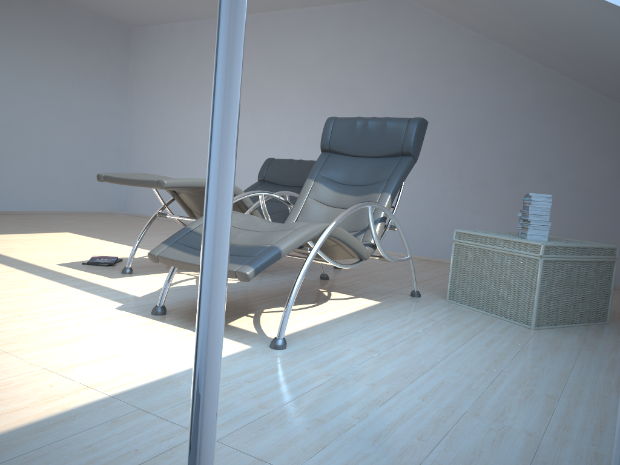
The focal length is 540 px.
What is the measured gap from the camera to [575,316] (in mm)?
3337

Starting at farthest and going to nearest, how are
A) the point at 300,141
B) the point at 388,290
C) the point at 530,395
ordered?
the point at 300,141, the point at 388,290, the point at 530,395

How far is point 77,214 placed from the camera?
801cm

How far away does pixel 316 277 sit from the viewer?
4300mm

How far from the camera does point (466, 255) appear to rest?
3.64 m

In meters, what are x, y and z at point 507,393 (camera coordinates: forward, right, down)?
(2.08, 0.76, 0.62)

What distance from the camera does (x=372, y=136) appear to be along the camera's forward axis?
3724 mm

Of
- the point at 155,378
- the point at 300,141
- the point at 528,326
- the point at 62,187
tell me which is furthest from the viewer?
the point at 62,187

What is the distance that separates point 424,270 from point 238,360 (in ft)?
11.0

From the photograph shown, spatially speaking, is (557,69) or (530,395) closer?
(530,395)

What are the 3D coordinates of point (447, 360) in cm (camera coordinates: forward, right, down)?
(242, 62, 58)

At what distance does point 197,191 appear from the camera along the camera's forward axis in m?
3.57

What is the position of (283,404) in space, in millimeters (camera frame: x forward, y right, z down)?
(1794, -90, 574)

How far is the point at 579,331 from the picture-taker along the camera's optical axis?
3212mm

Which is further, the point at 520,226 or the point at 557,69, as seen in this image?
the point at 557,69

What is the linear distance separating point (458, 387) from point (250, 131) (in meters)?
5.72

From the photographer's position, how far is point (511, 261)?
10.9ft

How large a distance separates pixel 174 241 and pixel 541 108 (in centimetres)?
423

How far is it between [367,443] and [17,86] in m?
7.24

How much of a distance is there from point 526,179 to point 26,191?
6.34 m

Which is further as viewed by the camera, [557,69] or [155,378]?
[557,69]

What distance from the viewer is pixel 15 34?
694 centimetres

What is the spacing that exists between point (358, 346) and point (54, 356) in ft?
4.26
